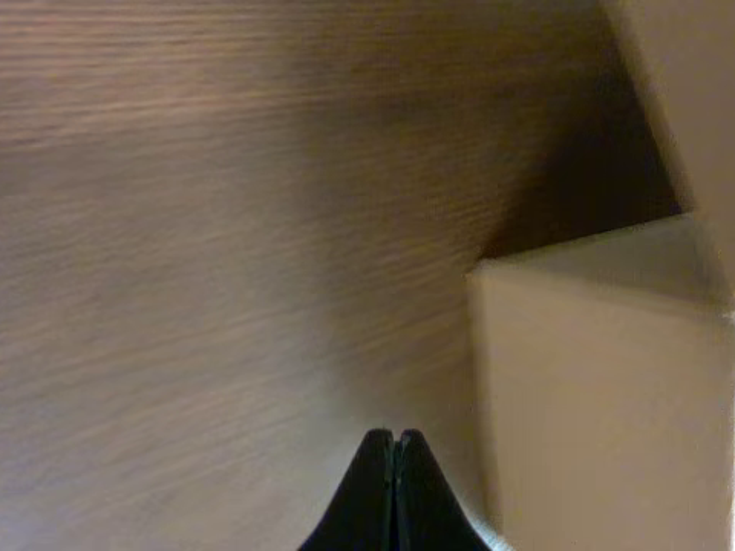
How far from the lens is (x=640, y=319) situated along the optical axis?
131 mm

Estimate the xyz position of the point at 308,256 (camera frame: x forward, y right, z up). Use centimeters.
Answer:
(17.1, -2.0, 0.6)

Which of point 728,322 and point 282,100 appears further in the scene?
point 282,100

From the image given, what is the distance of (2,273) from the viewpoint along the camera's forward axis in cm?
13.7

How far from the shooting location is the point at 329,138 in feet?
0.553

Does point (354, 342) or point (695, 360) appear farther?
point (354, 342)

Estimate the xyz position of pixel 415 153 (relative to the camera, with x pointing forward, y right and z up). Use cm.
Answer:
(18.3, 1.8, 4.5)

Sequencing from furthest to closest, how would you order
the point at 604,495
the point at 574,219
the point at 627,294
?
the point at 574,219 > the point at 604,495 > the point at 627,294

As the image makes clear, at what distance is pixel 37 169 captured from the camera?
13.7cm

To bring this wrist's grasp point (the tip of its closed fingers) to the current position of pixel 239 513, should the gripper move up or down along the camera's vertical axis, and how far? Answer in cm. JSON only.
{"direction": "down", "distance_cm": 4.7}

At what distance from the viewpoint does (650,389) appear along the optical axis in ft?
0.437

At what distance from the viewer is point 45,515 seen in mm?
148

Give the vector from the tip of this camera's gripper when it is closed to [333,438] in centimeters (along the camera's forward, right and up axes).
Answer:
(8.8, -1.8, -2.6)

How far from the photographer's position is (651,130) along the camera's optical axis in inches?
9.18

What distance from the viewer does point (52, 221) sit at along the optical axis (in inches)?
5.51

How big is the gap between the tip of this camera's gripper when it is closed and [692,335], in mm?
82

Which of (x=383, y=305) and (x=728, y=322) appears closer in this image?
(x=728, y=322)

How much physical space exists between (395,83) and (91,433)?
0.148 metres

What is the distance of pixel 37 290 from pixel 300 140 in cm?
8.7

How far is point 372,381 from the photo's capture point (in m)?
0.186

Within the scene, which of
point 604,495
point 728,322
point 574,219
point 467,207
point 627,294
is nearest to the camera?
point 728,322

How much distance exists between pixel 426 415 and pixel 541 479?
0.050 meters

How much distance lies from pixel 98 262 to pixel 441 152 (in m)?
0.120

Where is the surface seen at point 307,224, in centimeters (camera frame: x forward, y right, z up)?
(16.9, -2.0, 1.7)

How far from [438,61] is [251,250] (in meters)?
0.097

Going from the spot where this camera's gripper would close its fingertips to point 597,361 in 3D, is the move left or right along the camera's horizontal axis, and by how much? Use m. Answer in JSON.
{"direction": "right", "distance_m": 0.065}

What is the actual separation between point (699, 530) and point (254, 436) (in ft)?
0.450
